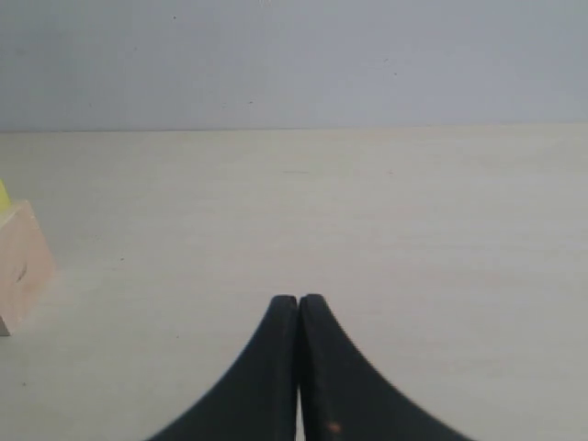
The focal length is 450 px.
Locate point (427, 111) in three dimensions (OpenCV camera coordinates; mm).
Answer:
(206, -140, 697)

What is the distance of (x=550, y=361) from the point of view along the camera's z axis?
32.6 cm

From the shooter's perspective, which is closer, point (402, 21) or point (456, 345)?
point (456, 345)

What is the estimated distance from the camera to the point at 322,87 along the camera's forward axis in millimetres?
684

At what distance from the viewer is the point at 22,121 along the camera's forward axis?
726mm

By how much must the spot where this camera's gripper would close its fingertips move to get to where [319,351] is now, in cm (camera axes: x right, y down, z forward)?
(0.3, -0.5, -3.3)

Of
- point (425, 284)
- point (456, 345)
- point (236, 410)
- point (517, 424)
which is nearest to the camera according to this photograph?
point (236, 410)

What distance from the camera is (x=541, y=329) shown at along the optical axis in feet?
1.149

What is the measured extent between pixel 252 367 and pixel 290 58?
62.8cm

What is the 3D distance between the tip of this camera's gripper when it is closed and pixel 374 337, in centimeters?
24.3

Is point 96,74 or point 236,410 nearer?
point 236,410

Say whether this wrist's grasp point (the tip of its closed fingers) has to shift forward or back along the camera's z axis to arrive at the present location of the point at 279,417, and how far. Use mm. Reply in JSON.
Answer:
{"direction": "back", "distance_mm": 54}

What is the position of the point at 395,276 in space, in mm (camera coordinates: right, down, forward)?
(91, 65, 402)

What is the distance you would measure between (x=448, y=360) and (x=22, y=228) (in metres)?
0.354

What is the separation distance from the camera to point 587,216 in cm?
46.9

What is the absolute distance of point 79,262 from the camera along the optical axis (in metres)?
0.420

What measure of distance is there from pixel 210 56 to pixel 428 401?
54.3 cm

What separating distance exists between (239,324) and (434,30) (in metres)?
0.495

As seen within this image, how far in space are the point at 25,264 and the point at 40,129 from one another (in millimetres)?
419

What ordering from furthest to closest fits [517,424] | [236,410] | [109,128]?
[109,128] > [517,424] > [236,410]

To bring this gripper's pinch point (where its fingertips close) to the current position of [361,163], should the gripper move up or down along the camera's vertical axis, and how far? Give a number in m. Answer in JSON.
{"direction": "up", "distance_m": 0.084}

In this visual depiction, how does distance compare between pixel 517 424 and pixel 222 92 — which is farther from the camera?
pixel 222 92

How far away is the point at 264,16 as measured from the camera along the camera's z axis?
2.071ft

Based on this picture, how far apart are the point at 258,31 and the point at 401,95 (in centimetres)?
22.9

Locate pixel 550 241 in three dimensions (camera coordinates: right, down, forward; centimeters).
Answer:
(24.9, 3.7, 44.2)

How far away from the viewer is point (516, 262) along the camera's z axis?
41.6 centimetres

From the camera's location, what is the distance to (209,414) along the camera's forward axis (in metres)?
0.067
